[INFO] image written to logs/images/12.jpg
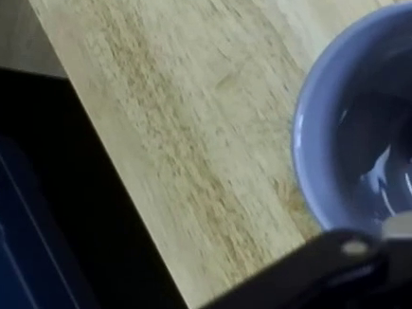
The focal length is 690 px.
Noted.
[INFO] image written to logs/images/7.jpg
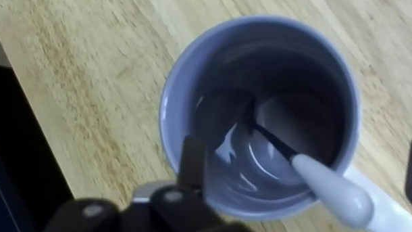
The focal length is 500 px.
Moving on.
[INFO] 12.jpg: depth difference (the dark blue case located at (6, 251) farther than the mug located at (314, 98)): 47.5 centimeters.
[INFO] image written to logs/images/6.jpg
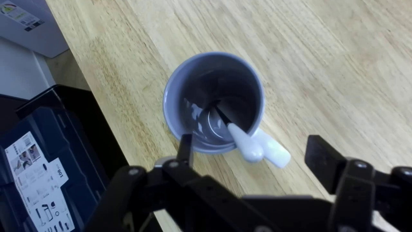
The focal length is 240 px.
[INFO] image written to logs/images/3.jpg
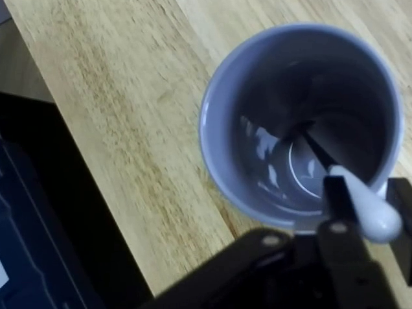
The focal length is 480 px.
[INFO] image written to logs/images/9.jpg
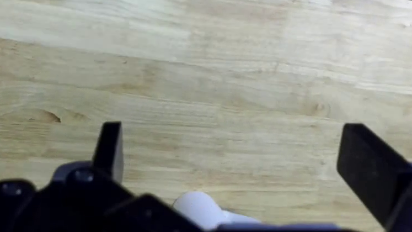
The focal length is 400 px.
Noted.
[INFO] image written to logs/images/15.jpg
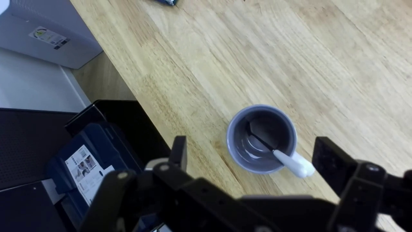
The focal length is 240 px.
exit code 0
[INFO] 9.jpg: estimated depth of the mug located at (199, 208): 55.9 centimeters.
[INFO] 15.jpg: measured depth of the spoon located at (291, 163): 26.7 centimeters.
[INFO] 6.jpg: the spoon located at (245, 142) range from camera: 16.8 centimeters.
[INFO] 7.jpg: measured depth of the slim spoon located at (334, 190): 17.9 centimeters.
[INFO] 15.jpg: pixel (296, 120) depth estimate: 39.5 centimeters.
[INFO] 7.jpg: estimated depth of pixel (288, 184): 30.9 centimeters.
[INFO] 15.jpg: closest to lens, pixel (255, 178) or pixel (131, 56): Pixel (255, 178).
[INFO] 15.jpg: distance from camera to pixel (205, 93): 43.8 centimeters.
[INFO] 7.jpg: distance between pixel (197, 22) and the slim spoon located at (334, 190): 20.4 centimeters.
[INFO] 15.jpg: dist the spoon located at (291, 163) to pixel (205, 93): 21.9 centimeters.
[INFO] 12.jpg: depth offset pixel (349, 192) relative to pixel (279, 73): -11.7 centimeters.
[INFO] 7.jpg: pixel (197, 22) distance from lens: 35.3 centimeters.
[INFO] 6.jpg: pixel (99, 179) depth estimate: 62.7 centimeters.
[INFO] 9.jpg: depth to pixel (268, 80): 59.6 centimeters.
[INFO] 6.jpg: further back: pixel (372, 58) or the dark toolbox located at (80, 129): The dark toolbox located at (80, 129).
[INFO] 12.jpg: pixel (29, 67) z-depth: 132.1 centimeters.
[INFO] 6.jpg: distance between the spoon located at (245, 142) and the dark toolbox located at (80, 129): 64.2 centimeters.
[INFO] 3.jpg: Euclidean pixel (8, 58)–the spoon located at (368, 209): 134.2 centimeters.
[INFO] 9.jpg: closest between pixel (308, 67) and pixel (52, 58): Pixel (52, 58).
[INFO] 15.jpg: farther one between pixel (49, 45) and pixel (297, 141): Pixel (49, 45).
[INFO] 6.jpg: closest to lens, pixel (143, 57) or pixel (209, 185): Pixel (209, 185).
